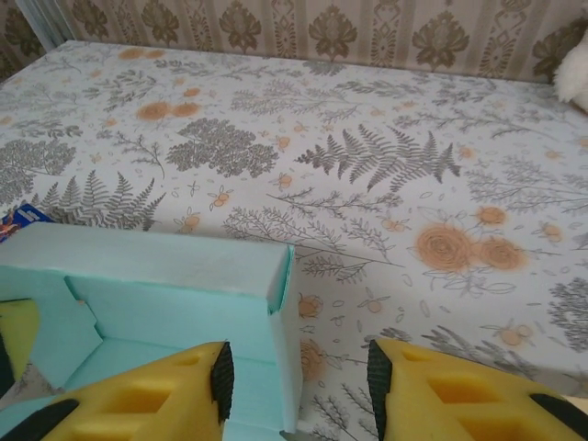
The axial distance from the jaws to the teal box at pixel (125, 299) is 10.3 centimeters.
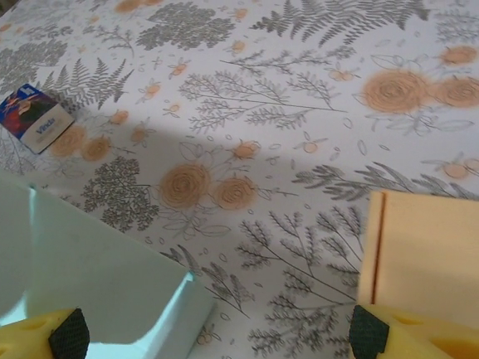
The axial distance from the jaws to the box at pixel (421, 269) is 4.2 centimeters.
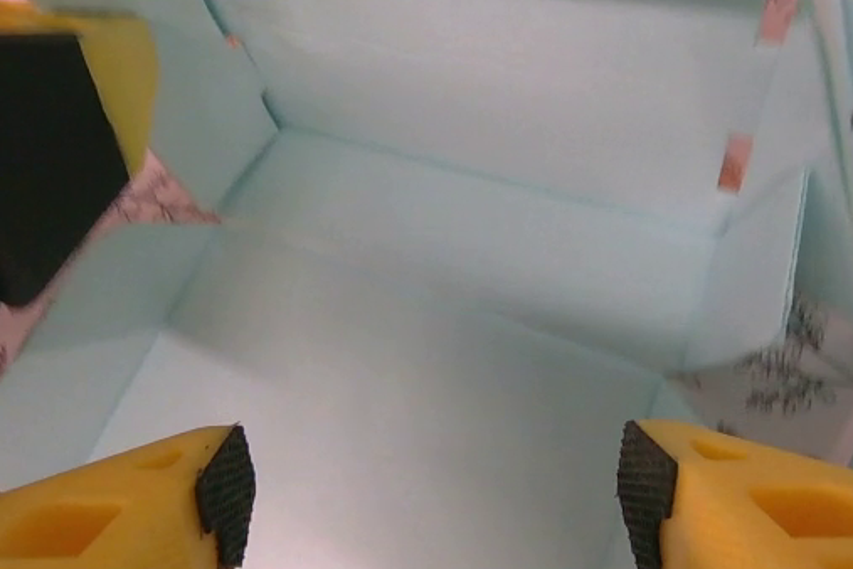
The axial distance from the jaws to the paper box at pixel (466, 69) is 9.0 centimeters.
